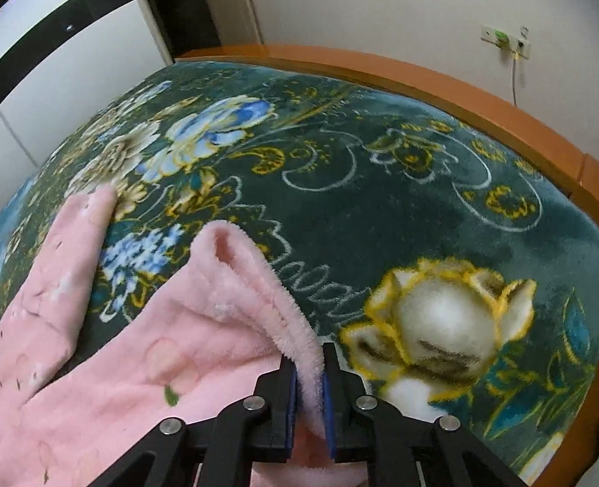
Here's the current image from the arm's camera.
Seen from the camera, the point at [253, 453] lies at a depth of 0.057 metres.
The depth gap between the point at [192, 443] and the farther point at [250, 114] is 0.274 metres.
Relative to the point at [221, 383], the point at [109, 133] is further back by 0.429 metres.
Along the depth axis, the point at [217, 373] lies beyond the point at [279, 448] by 0.075 metres.
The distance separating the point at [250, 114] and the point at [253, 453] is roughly 0.361 metres.
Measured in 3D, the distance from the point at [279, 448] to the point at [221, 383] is 0.084 metres.
